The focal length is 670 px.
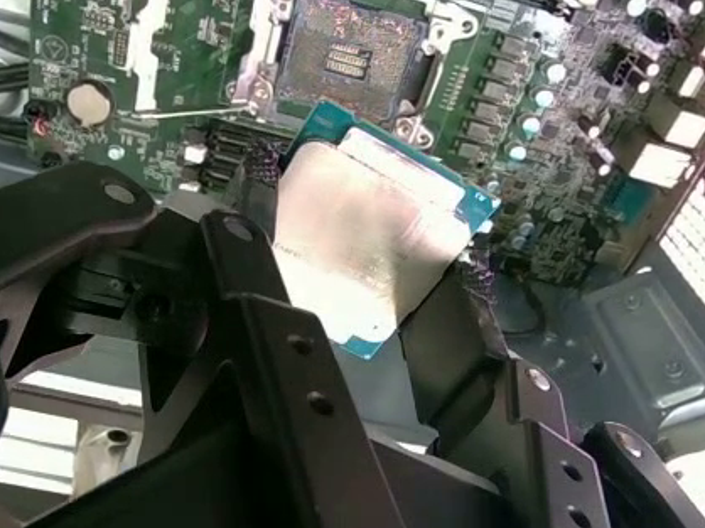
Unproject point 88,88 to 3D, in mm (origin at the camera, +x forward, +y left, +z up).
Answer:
(306, 123, 82)

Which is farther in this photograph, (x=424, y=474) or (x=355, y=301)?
(x=355, y=301)

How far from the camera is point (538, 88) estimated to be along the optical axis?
0.317 meters

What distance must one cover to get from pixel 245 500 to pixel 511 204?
0.304 m

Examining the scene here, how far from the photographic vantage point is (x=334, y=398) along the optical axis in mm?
81

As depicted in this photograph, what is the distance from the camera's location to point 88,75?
308mm

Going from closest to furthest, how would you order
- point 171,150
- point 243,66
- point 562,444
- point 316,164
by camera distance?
point 562,444 < point 316,164 < point 243,66 < point 171,150

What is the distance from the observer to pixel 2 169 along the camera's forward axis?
1.052 feet

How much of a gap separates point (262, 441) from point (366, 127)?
0.288 feet

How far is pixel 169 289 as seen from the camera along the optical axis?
0.351 feet

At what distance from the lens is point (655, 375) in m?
0.277

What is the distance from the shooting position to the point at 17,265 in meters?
0.079

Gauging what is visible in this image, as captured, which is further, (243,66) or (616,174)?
(616,174)

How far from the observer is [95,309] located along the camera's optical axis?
104mm

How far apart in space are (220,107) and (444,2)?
11.2 centimetres

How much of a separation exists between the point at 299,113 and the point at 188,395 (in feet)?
0.793

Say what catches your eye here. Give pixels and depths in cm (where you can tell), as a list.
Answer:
- thin wire lever (156,117)
- cpu cover (189,41): 30.2 cm

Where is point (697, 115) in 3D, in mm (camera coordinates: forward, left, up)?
(304, -150, 65)
